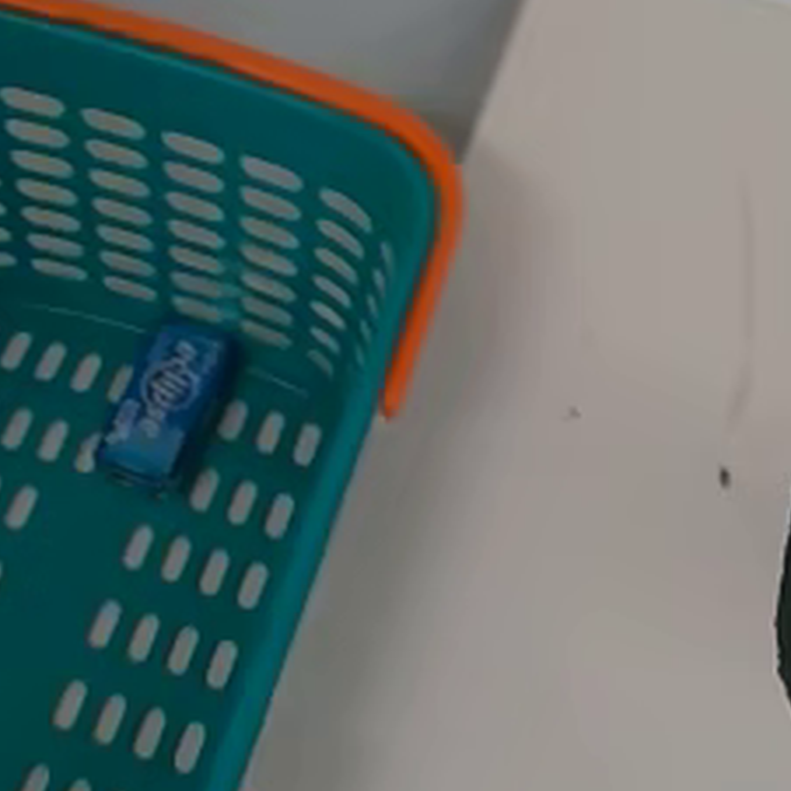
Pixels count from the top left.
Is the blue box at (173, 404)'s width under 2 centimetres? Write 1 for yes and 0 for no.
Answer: 0
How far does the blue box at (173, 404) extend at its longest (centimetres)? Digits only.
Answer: 8.0
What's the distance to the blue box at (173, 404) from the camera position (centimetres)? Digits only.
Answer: 61.8
